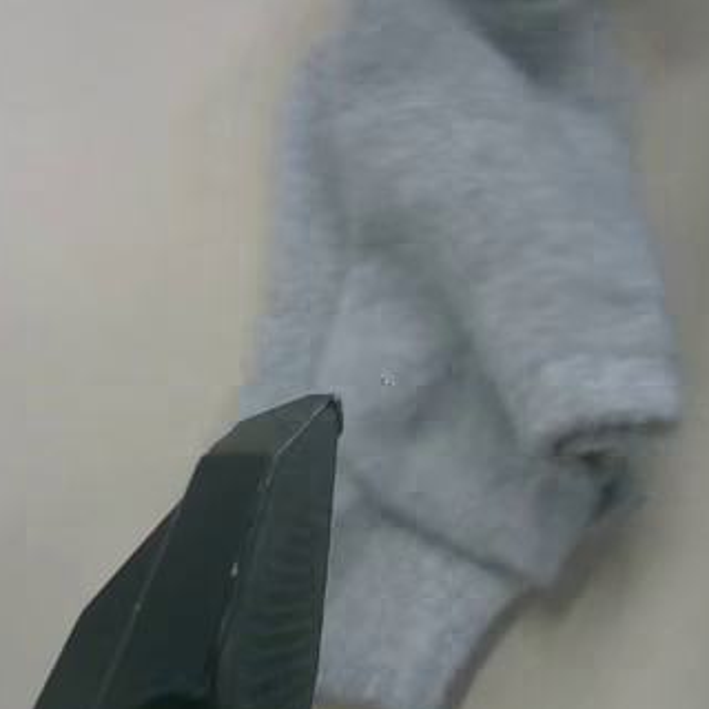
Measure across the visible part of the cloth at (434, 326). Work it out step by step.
True size ≈ 8.0 cm
Opposite edges: (260, 359), (660, 284)
Apparent size = √((660 - 260)² + (359 - 284)²) = 407 px
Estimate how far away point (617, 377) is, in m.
0.137
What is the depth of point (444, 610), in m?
0.153
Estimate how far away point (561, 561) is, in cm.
15.4
